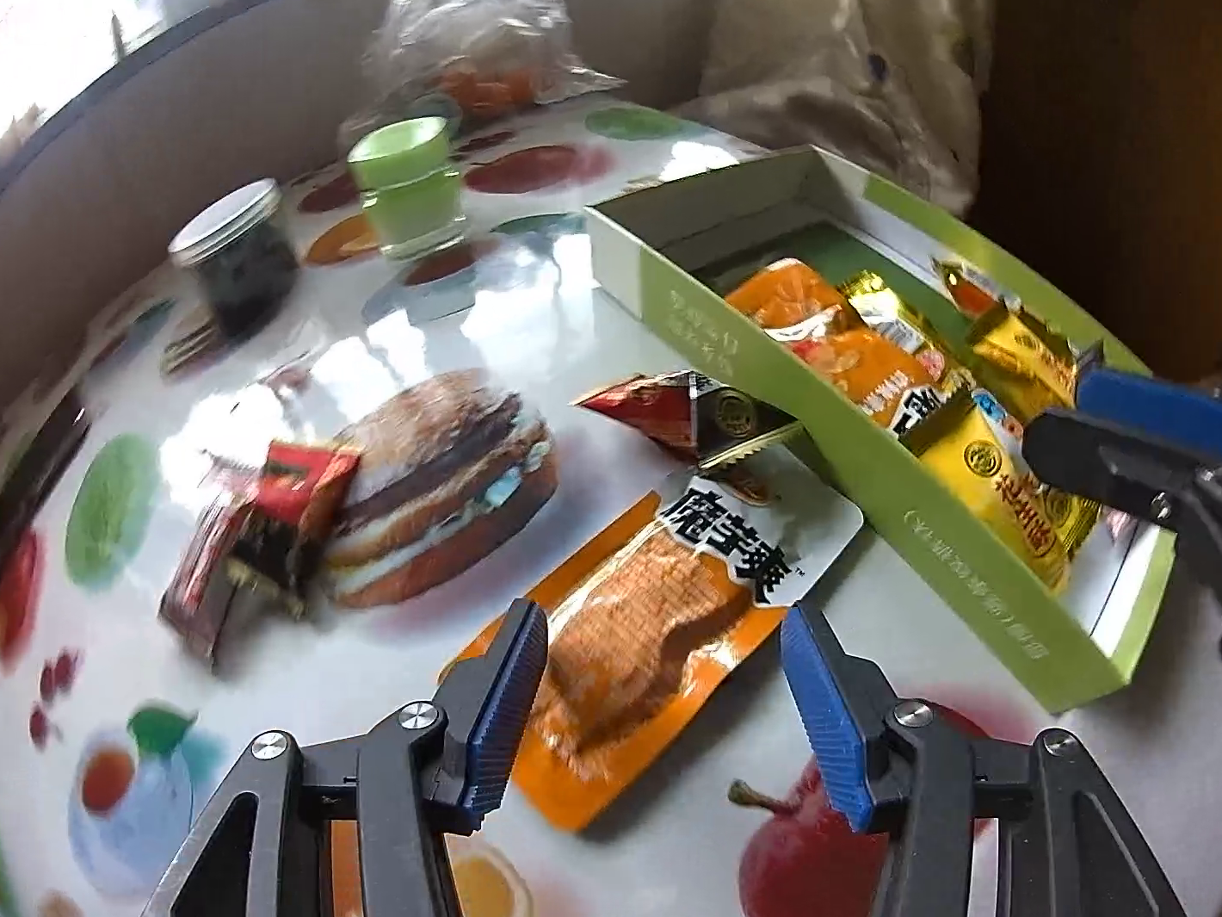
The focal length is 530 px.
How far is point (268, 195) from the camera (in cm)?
19.8
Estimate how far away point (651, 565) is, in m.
0.138
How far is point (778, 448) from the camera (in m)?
0.167
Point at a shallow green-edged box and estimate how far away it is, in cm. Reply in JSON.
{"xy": [732, 231], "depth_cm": 23.6}
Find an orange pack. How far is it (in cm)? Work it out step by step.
Location: (685, 585)
Opposite edges: (579, 549), (721, 681)
Span in the image = sqrt((721 - 579)^2 + (681 - 549)^2) = 194 px
Actual span ≈ 5.2 cm
Depth = focal length * actual span / span in the image = 530 * 5.2 / 194 = 14.2 cm
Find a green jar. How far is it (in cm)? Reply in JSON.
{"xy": [403, 169], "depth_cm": 20.4}
